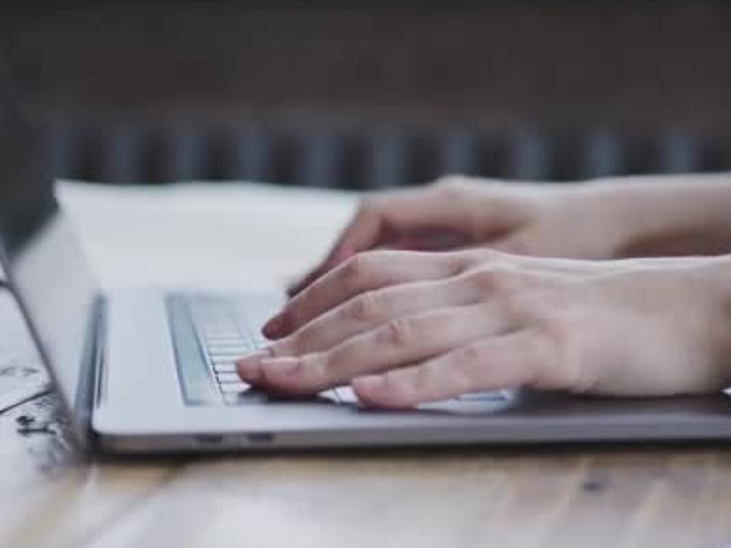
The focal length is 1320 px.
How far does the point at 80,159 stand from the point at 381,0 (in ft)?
1.92

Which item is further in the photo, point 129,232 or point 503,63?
point 503,63

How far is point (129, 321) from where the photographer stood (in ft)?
2.50

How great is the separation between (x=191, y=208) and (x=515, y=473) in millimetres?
880

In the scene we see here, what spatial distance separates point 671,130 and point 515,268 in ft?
5.58

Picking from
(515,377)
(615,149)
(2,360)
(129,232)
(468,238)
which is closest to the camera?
(515,377)

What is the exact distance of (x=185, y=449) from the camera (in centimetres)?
50

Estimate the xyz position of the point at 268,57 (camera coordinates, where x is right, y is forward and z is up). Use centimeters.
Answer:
(-17, 229, 38)

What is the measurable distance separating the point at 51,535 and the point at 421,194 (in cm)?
53

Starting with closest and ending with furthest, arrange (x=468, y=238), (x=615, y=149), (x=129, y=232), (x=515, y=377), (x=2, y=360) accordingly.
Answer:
(x=515, y=377), (x=2, y=360), (x=468, y=238), (x=129, y=232), (x=615, y=149)

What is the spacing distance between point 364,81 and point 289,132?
0.16 meters

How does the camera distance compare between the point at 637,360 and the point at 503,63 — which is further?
the point at 503,63

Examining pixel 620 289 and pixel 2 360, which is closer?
pixel 620 289

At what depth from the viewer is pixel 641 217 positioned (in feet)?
2.97

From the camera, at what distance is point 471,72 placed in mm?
2270

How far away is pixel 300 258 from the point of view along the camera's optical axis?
1.13m

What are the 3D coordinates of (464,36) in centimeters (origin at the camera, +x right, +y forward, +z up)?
(17, 226, 41)

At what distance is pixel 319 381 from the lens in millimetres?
543

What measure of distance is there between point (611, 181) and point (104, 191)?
0.73 m

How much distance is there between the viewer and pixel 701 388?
564mm

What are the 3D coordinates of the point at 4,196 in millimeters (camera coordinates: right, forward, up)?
(-163, 594, 35)

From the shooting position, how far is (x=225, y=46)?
2285 mm

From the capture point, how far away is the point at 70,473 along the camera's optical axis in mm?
481
